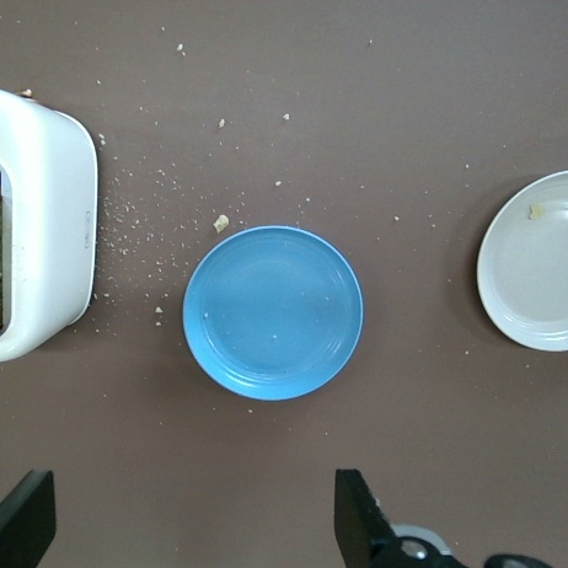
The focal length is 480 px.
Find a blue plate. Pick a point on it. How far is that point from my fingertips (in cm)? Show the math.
Where the fingertips would meet: at (196, 480), depth: about 16.4 cm
Blue plate: at (273, 311), depth: about 54.2 cm
Ahead = object depth - fingertip depth = 54.2 - 16.4 = 37.8 cm
Right of the fingertips: about 6.3 cm
Down from the fingertips: about -4.9 cm
Distance = sqrt(ahead^2 + right^2 + down^2) = sqrt(37.8^2 + 6.3^2 + (-4.9)^2) = 38.6 cm
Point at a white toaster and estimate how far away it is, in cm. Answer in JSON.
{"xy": [51, 221], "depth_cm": 38.9}
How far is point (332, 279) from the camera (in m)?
0.53
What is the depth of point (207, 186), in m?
0.52
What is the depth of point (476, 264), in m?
0.53
